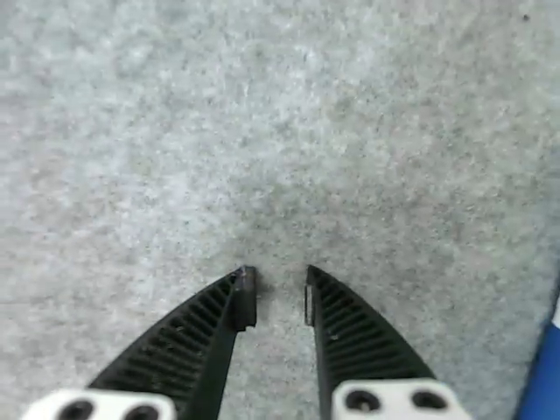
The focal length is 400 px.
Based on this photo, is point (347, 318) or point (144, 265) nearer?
point (347, 318)

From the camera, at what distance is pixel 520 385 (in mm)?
136

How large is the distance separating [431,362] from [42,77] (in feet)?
0.471

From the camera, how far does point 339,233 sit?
11.8 centimetres

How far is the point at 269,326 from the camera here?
12.6 cm

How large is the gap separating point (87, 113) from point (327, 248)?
77mm

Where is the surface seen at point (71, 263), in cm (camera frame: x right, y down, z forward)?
(-5.9, 1.7, 11.8)

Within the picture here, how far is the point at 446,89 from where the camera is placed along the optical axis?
0.356ft

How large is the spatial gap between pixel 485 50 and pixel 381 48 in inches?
1.09

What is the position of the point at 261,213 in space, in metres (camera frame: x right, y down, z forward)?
(-0.003, 0.002, 0.115)

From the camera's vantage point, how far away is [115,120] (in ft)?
0.353

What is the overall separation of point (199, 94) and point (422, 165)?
0.065m

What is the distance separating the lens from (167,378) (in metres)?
0.082

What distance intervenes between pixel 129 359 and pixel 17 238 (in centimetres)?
5.6

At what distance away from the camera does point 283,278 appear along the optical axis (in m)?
0.121

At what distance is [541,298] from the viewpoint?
127 millimetres

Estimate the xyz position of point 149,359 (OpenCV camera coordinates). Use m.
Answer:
(-0.026, 0.033, 0.087)

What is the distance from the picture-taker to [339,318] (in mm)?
98

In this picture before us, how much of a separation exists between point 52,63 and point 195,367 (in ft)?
0.275
